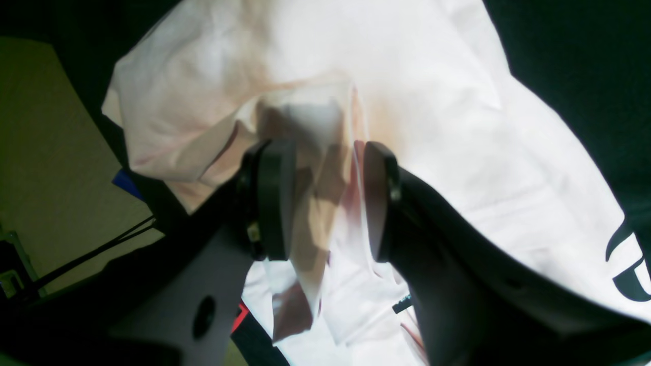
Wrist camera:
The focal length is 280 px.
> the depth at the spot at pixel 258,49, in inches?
about 5.5 inches
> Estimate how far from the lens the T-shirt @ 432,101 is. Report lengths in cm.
about 13.9 centimeters
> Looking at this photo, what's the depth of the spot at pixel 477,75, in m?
about 0.137 meters
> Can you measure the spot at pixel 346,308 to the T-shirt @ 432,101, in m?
about 0.123 meters
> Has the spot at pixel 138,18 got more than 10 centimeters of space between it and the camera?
yes
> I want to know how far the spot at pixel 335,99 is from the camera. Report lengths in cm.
about 12.1 centimeters
